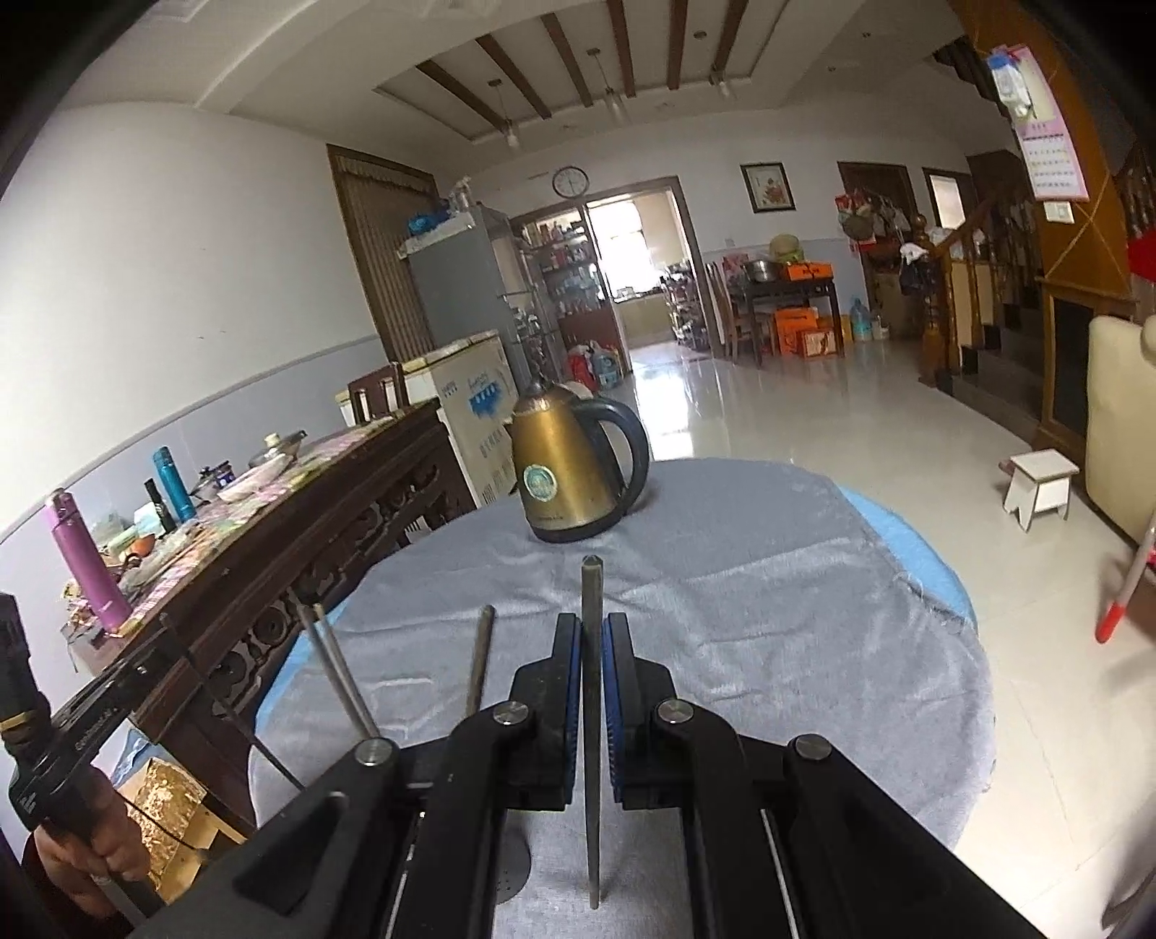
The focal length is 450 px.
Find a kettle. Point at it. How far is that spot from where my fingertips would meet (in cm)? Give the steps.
Where the fingertips would meet: pixel (589, 631), depth ≈ 12.9 cm
Kettle: pixel (570, 469), depth ≈ 60.6 cm
Forward = object depth − fingertip depth = 60.6 − 12.9 = 47.7 cm
Right of the fingertips ≈ -2.2 cm
Down from the fingertips ≈ -9.0 cm
Total distance = √(forward² + right² + down²) = √(47.7² + (-2.2)² + (-9.0)²) = 48.6 cm
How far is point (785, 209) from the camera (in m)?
3.431
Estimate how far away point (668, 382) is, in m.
3.767
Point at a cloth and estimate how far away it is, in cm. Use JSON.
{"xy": [795, 613], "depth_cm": 39.8}
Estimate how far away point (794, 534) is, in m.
0.510
